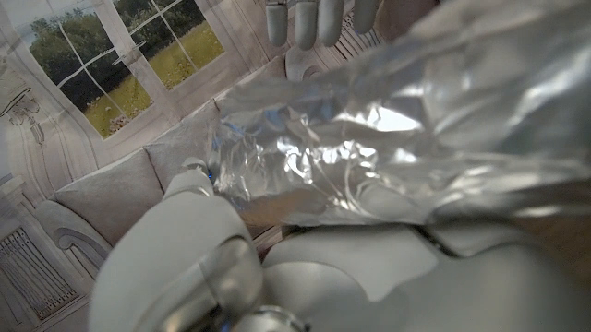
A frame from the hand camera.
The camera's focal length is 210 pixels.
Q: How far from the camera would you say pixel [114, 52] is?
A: approx. 439 millimetres
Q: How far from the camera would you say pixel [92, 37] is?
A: approx. 440 millimetres
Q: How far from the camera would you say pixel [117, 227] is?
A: approx. 440 millimetres
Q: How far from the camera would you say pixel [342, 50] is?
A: approx. 494 millimetres
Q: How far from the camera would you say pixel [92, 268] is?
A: approx. 450 millimetres
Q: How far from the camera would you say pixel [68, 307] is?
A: approx. 462 millimetres
